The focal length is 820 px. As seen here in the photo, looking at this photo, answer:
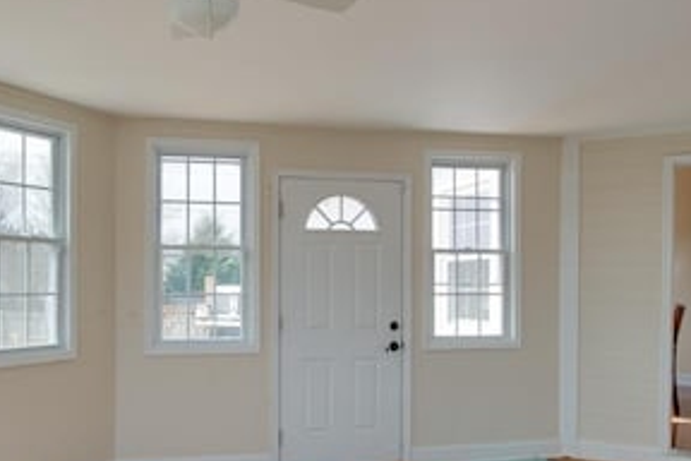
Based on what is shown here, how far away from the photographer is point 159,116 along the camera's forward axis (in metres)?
5.46

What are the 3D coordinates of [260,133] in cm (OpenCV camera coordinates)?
(-61, -67, 579)

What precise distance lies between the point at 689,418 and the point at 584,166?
10.0 feet

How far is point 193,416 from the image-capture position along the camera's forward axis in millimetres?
5470

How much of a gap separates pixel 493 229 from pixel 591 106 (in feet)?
4.23

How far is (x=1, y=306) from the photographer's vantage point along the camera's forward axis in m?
4.49

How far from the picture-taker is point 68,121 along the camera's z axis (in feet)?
16.4

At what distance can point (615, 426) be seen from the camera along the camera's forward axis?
21.3 ft

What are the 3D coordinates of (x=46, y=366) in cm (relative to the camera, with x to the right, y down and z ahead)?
(-181, 82, 471)

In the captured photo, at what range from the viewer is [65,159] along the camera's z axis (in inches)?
196

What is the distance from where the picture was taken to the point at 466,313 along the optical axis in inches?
253

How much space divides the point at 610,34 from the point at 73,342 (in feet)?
11.1

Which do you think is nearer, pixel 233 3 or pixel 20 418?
pixel 233 3

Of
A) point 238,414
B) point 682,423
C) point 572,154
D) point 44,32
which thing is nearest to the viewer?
point 44,32

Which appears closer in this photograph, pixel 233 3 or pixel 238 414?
pixel 233 3

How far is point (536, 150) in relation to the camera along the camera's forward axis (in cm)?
666

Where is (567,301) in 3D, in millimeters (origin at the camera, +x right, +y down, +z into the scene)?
(1654, 562, 6636)

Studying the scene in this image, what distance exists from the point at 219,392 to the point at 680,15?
3.46 meters

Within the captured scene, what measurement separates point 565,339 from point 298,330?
2.14m

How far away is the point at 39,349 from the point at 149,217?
3.96 ft

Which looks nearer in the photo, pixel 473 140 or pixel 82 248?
pixel 82 248

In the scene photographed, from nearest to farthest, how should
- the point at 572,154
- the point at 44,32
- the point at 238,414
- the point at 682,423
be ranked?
1. the point at 44,32
2. the point at 238,414
3. the point at 572,154
4. the point at 682,423

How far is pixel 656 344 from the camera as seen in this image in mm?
6408
